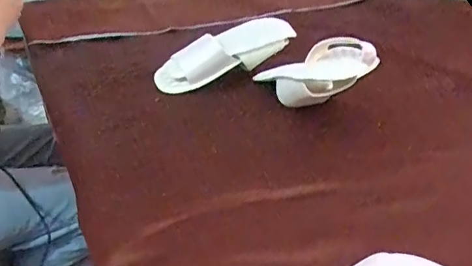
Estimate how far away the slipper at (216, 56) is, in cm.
73.6
